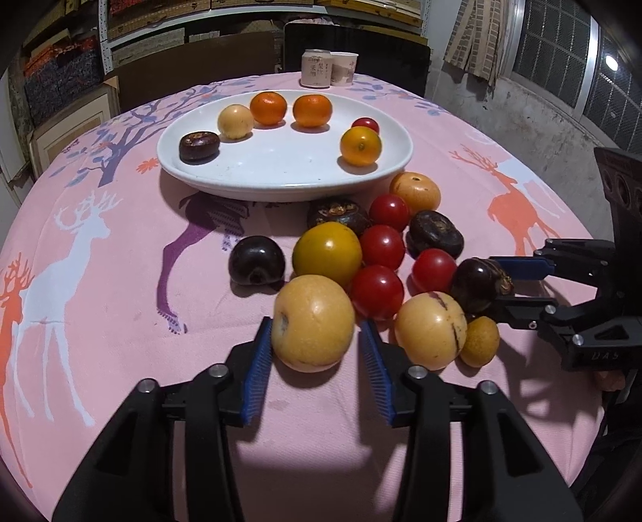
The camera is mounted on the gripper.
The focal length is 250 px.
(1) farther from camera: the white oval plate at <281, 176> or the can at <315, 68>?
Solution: The more distant is the can.
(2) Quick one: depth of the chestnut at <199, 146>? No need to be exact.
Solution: About 188 millimeters.
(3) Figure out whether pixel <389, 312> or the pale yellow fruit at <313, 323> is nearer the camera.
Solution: The pale yellow fruit at <313, 323>, it seems.
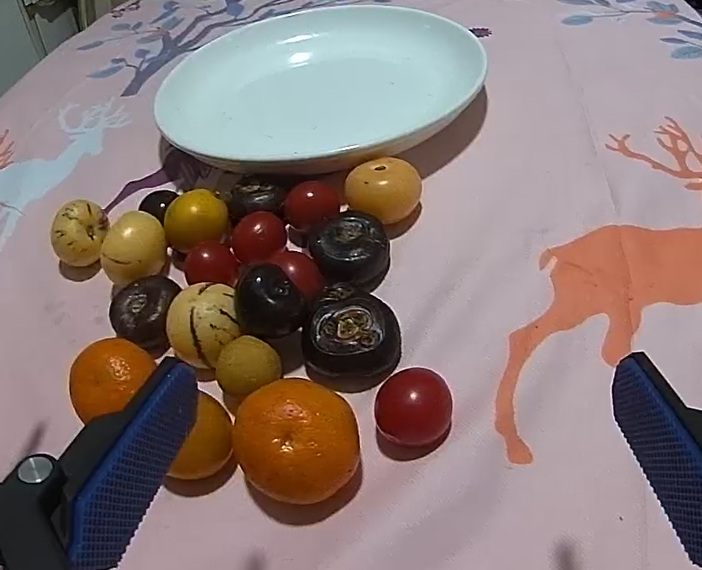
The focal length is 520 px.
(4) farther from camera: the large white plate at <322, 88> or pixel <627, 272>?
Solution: The more distant is the large white plate at <322, 88>.
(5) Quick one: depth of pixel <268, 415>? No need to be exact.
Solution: About 177 millimeters.
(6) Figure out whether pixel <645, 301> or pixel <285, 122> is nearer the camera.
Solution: Pixel <645, 301>, it seems.
